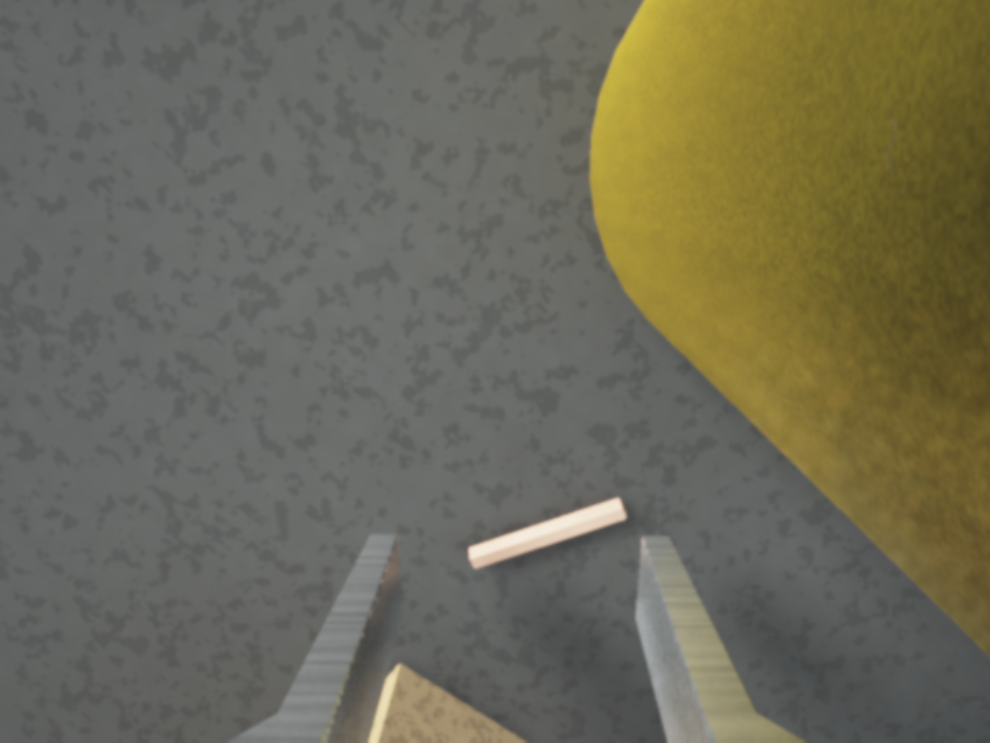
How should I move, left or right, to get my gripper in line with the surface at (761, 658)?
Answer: Right
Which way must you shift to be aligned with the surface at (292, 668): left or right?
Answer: Left
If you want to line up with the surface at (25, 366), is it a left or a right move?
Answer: Left
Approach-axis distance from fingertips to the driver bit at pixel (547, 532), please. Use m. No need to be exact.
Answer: 0.02 metres
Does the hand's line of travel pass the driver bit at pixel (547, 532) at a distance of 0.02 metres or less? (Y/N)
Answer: Y
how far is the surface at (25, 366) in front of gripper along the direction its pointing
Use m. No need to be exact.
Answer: 0.03 metres
